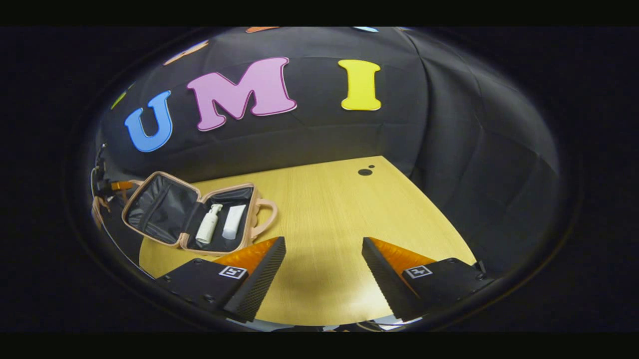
The spot at (215, 142) is at a depth of 19 in.
The spot at (410, 183) is at a depth of 21 in.
The spot at (421, 141) is at a depth of 28 in.
